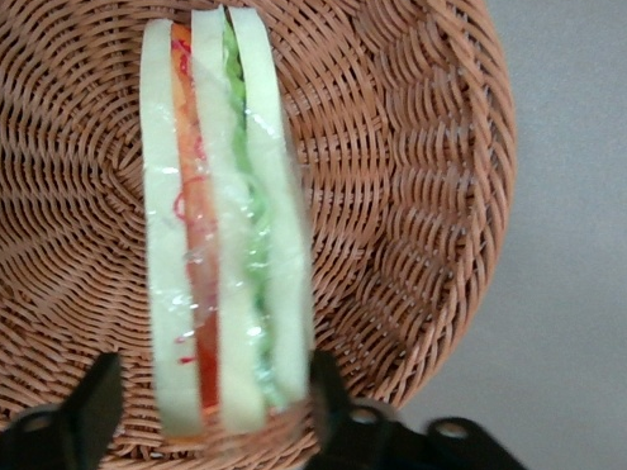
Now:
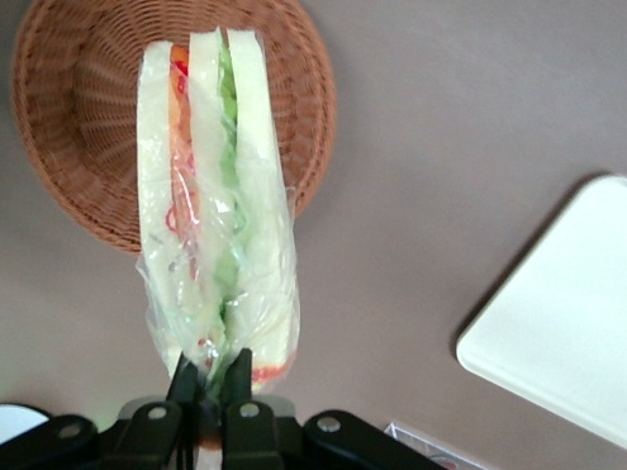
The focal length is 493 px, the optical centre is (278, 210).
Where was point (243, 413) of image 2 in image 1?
on the gripper
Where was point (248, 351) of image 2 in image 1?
moved
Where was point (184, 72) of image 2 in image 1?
moved
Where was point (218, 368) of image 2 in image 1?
moved
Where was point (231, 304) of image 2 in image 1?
moved
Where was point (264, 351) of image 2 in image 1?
moved
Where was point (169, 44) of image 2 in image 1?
moved
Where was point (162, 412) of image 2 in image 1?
on the gripper
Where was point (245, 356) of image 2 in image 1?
on the gripper
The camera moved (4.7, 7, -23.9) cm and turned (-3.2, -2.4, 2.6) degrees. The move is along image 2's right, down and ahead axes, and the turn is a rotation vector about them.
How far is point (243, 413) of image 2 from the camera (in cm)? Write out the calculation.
Match in image 1: it moves with the camera, so can't triangulate
Estimated depth ≈ 11.6 cm
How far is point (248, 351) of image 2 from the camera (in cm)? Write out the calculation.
Match in image 1: it moved, so can't triangulate
Estimated depth ≈ 14.9 cm
